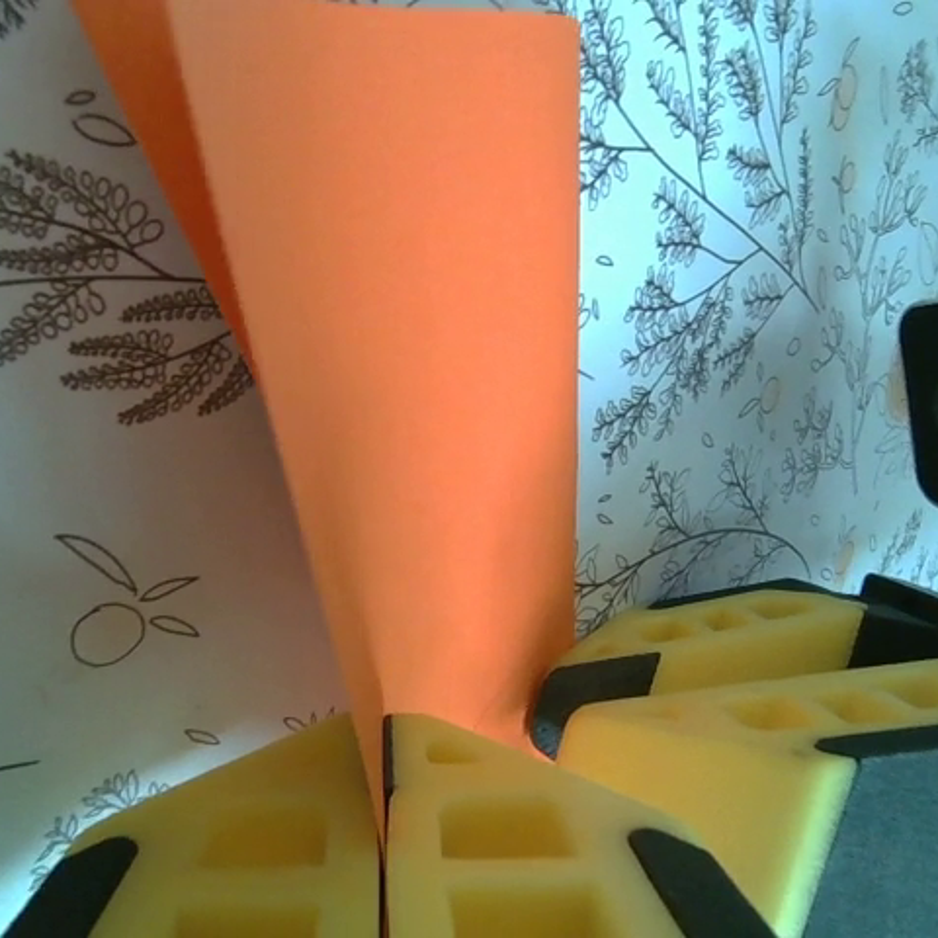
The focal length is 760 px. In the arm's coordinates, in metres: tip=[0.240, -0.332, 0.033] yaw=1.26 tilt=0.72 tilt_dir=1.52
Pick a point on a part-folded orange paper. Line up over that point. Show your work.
Part-folded orange paper: at (368, 165)
Going straight down, the gripper lands at: (295, 686)
Error right in the picture: about 0.011 m
Error up in the picture: about 0.069 m
Picture right, in the arm's axes = (cos(yaw), sin(yaw)) = (cos(1.26), sin(1.26)) = (0.306, 0.952)
Picture up, in the arm's axes = (-sin(yaw), cos(yaw)) = (-0.952, 0.306)
Move = error right * picture right + error up * picture up = 0.011 * (0.306, 0.952) + 0.069 * (-0.952, 0.306) = (-0.062, 0.032) m
Target = tip + move = (0.240, -0.332) + (-0.062, 0.032) = (0.178, -0.300) m
Length of the move = sqrt((-0.062)^2 + 0.032^2) = 0.070 m
Lined up before the move (within 0.02 m)? 0.070 >= 0.02, so no
